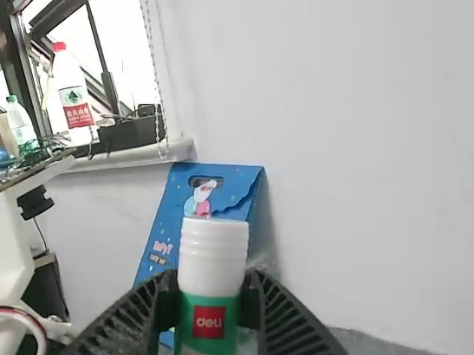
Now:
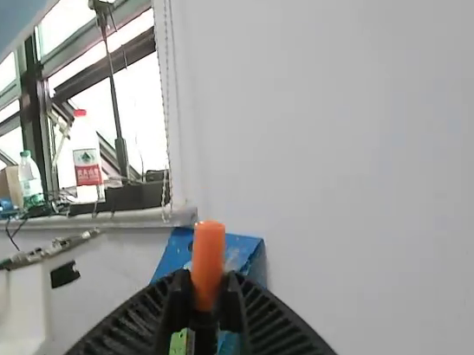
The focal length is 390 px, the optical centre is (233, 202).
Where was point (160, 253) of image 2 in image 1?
[161, 190]
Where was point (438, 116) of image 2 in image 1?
[449, 12]
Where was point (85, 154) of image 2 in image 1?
[72, 93]
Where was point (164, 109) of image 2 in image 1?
[147, 32]
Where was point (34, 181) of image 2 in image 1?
[25, 127]
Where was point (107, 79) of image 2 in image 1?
[84, 6]
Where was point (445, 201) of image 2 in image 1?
[457, 109]
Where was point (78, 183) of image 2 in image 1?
[70, 126]
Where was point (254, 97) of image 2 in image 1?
[243, 9]
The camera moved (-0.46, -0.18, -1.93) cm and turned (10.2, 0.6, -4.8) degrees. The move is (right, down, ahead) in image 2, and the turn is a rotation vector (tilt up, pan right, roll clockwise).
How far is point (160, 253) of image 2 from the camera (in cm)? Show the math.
In image 1: (161, 190)
Lens distortion: small
Corrected for the turn = (161, 190) rotated by (-10.2, -0.6, 4.8) degrees = (154, 254)
Disparity in x = 154 - 160 = -6 px, too small to triangulate
Depth by eye: about 67.3 cm
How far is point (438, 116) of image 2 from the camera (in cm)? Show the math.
In image 1: (449, 12)
Lens distortion: small
Corrected for the turn = (449, 12) rotated by (-10.2, -0.6, 4.8) degrees = (442, 109)
Disparity in y = 109 - 116 = -7 px, too small to triangulate
Depth by eye: about 37.8 cm
